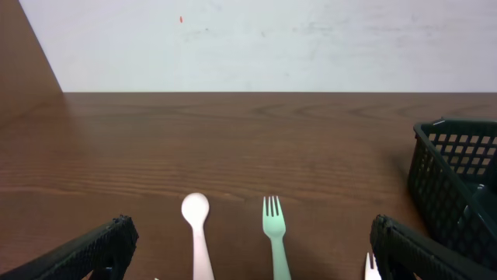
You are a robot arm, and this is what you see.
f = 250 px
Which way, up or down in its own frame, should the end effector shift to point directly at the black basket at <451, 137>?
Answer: To aim directly at the black basket at <451, 137>, the end effector must shift, in its own frame, down.
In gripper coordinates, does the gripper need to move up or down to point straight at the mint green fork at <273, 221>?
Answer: In the gripper frame, the vertical direction toward the mint green fork at <273, 221> is down.
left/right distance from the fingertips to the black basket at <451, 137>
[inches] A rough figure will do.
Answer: 10 in to the right to line up with the black basket at <451, 137>.
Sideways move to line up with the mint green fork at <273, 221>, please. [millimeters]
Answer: Around 27 mm to the right.
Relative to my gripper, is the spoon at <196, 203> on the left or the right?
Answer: Left!
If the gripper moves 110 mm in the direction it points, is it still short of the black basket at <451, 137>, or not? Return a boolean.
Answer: True
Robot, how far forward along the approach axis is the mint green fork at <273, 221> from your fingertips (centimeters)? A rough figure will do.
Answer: I'd say 15 cm.
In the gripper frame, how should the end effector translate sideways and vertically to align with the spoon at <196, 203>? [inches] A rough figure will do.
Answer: To line the gripper up with the spoon at <196, 203> in its own frame, it should move 3 in to the left and 6 in down.
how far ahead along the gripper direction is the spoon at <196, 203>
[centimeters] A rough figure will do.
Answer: Looks like 18 cm.
